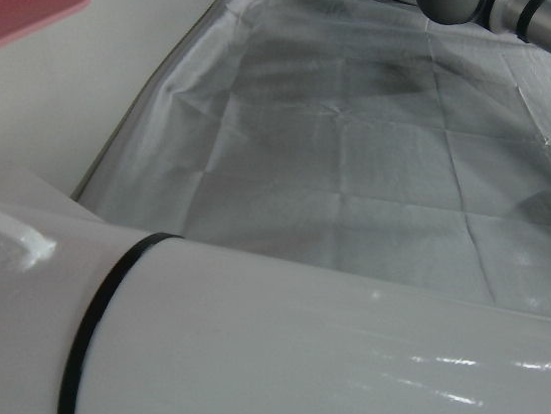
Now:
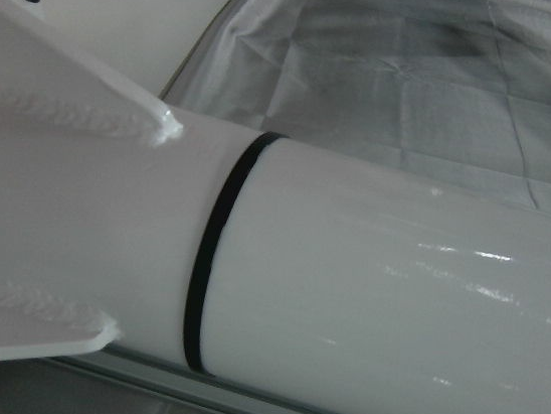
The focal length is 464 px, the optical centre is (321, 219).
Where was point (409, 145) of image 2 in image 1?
[348, 189]
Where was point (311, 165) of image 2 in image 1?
[183, 272]
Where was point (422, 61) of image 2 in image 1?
[362, 102]
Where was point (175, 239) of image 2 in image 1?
[42, 364]
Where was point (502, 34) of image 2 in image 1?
[440, 68]
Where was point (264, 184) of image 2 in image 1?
[131, 300]
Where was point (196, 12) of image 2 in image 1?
[128, 77]
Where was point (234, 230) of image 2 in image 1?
[99, 351]
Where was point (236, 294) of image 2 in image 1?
[105, 413]
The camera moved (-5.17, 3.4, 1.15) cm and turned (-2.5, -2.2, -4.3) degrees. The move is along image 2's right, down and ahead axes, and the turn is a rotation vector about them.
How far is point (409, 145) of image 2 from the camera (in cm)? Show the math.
Match in image 1: (348, 189)
Lens distortion: small
Corrected for the turn = (348, 189) rotated by (2.5, 2.2, 4.3) degrees = (369, 171)
Shift in x = 369 - 409 = -40 px
Pixels from centre = 369 - 321 = 48 px
Depth = (focal length * move right - pixels from centre * move ahead) / shift = (464 * (-5.17) - 48 * 1.15) / (-40) = (-2398.88 - 55.2) / (-40) = -2454.08 / (-40) = 61.4 cm
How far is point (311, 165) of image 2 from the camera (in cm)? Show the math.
Match in image 1: (183, 272)
Lens distortion: small
Corrected for the turn = (183, 272) rotated by (2.5, 2.2, 4.3) degrees = (200, 241)
Shift in x = 200 - 311 = -111 px
Pixels from centre = 200 - 321 = -121 px
Depth = (focal length * move right - pixels from centre * move ahead) / shift = (464 * (-5.17) - (-121) * 1.15) / (-111) = (-2398.88 - (-139.15)) / (-111) = -2259.73 / (-111) = 20.4 cm
